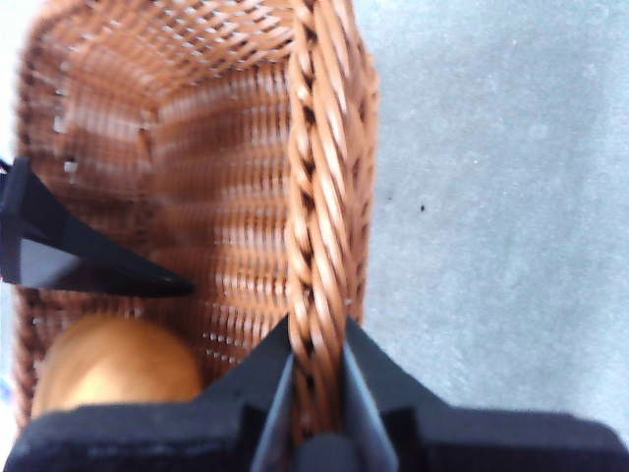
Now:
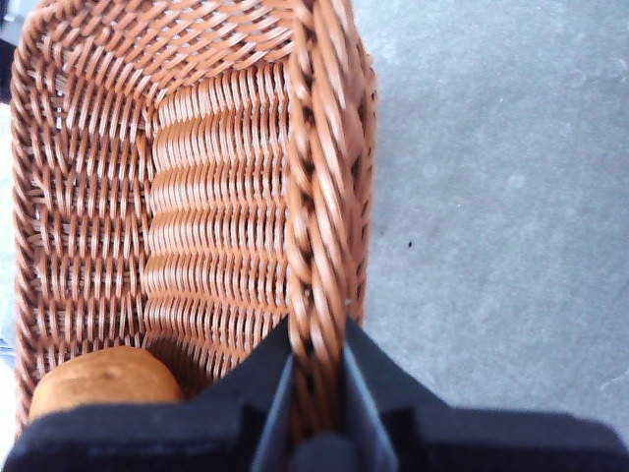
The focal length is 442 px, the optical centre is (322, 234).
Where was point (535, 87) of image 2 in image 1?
[551, 25]
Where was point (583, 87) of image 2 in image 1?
[604, 24]
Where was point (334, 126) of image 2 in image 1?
moved
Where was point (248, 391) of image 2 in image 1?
on the gripper
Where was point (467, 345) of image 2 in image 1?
[495, 314]
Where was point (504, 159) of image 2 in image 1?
[523, 107]
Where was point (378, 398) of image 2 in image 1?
on the gripper
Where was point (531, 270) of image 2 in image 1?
[562, 228]
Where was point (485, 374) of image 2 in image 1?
[517, 344]
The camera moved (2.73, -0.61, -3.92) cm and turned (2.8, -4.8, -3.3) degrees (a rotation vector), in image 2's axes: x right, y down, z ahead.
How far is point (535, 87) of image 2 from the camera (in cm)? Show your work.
Same point in image 1: (551, 25)
Lens distortion: small
Corrected for the turn = (551, 25) rotated by (-2.8, 4.8, 3.3) degrees = (606, 56)
Disparity in x = 606 − 535 = 71 px
Pixels from centre = 606 − 322 = 284 px
Depth = (focal length × move right − pixels from centre × move ahead) ÷ disparity = (442 × 2.73 − 284 × (-3.92)) ÷ 71 = (1206.66 − (-1113.28)) ÷ 71 = 2319.94 ÷ 71 = 32.7 cm
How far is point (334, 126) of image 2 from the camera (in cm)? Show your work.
Same point in image 1: it moved, so can't triangulate
Depth by eye ≈ 10.0 cm
